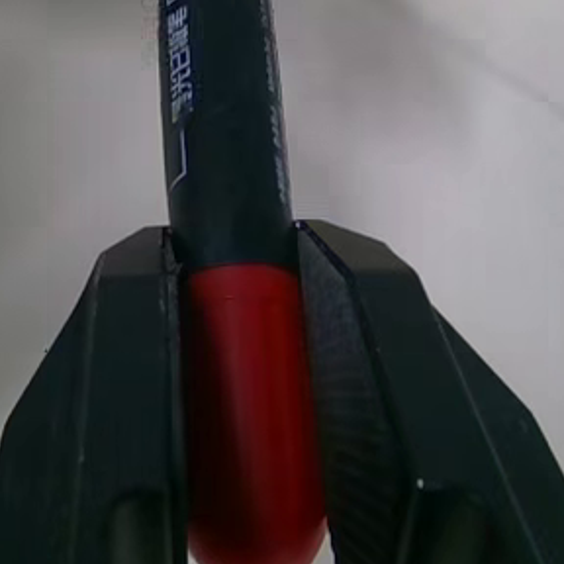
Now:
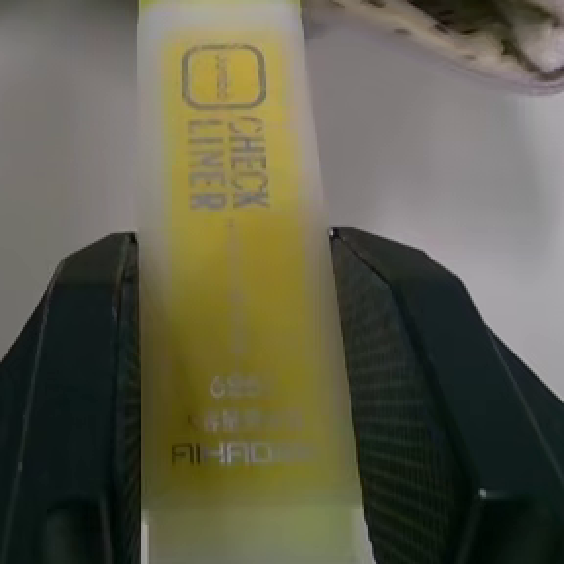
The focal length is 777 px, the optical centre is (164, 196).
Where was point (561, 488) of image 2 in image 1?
on the gripper
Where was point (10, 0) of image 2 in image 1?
out of view
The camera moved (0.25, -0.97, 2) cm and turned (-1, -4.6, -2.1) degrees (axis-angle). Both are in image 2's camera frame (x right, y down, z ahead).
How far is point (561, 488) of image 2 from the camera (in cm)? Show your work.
Same point in image 1: it moves with the camera, so can't triangulate
Depth ≈ 5.9 cm
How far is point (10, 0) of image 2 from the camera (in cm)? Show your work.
Same point in image 1: out of view, so can't triangulate
Depth ≈ 21.6 cm
